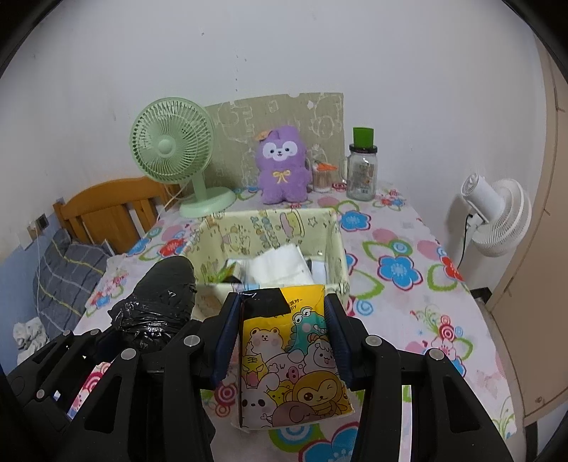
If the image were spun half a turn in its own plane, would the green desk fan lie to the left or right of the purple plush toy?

right

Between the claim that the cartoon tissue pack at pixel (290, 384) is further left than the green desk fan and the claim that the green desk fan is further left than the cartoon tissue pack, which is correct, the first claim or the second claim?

the second claim

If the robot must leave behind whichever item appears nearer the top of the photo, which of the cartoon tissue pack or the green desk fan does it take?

the cartoon tissue pack

